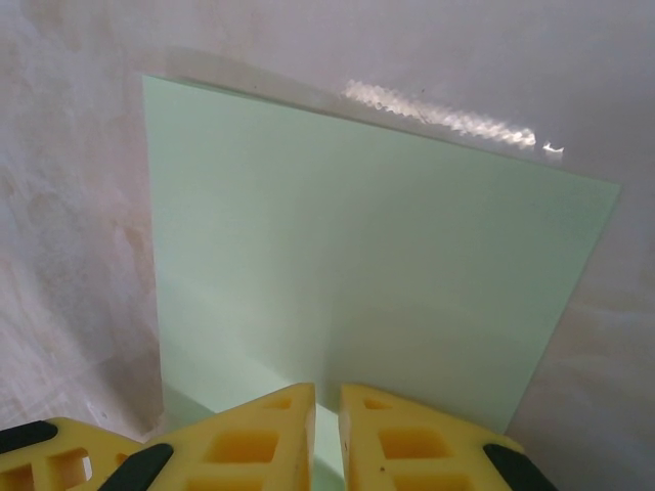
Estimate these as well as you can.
<question>How far from the camera would you say the point at (584, 434) is? Roughly is fine.</question>
<answer>The scene depth at the point at (584, 434) is 0.06 meters.</answer>
<question>How far from the camera would you say the point at (100, 367) is? Roughly is fine.</question>
<answer>The scene depth at the point at (100, 367) is 0.16 meters.</answer>
<question>How far from the camera would you say the point at (172, 43) is? Roughly is fine.</question>
<answer>The scene depth at the point at (172, 43) is 0.09 meters.</answer>
